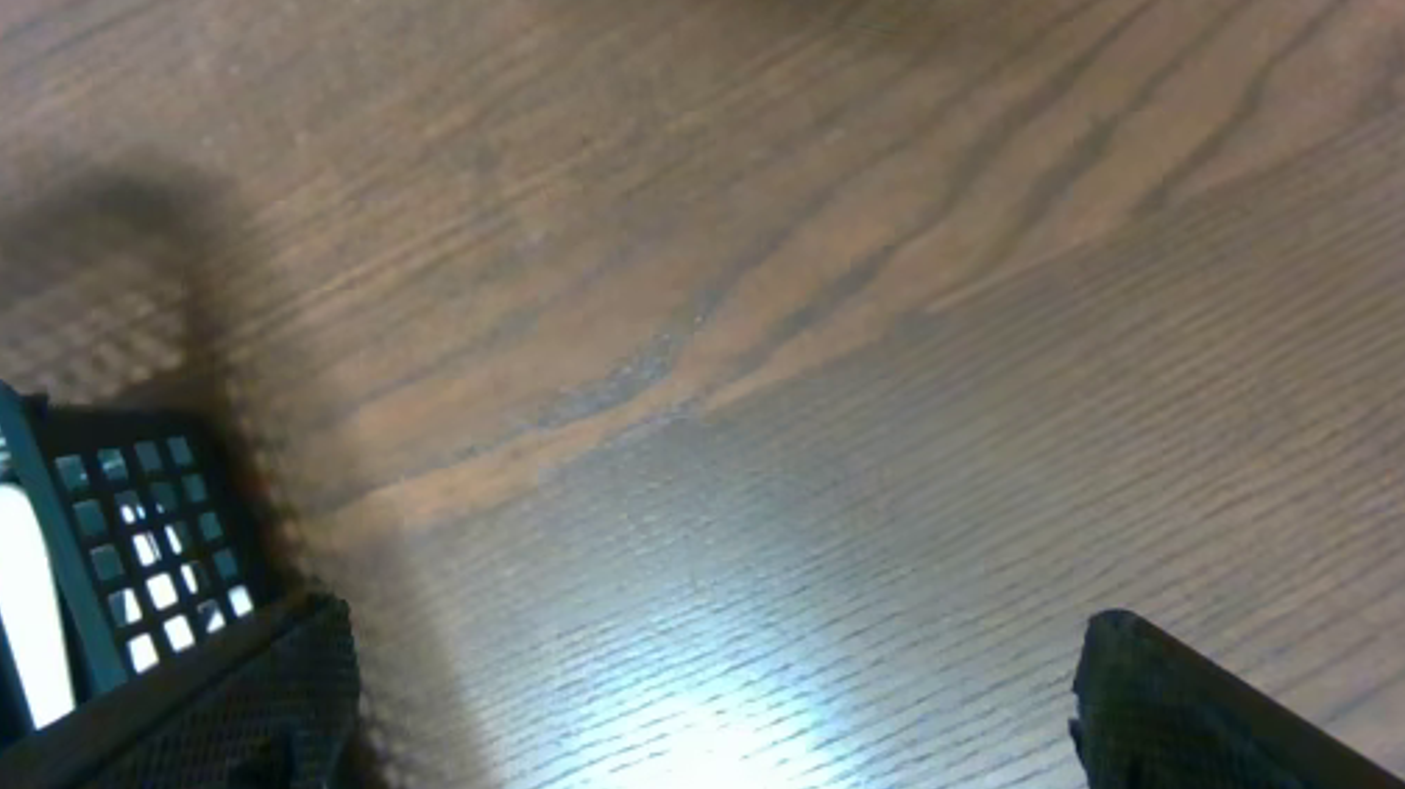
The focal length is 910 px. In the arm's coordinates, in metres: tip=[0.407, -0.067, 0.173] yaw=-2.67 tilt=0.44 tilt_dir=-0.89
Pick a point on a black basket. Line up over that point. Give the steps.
Black basket: pixel (149, 531)
Spot straight below the gripper: (771, 458)
Gap right in the image ≈ -0.168 m
Gap up in the image ≈ -0.017 m
Image right, in the arm's axes = (cos(yaw), sin(yaw)) = (cos(-2.67), sin(-2.67)) = (-0.891, -0.454)
Image up, in the arm's axes = (-sin(yaw), cos(yaw)) = (0.454, -0.891)
Move = gap right * image right + gap up * image up = -0.168 * (-0.891, -0.454) + (-0.017) * (0.454, -0.891) = (0.142, 0.091) m
New position = tip + move = (0.407, -0.067) + (0.142, 0.091) = (0.549, 0.024) m
Distance to move = sqrt(0.142^2 + 0.091^2) = 0.169 m
Lined up already (within 0.02 m)? 0.169 >= 0.02, so no
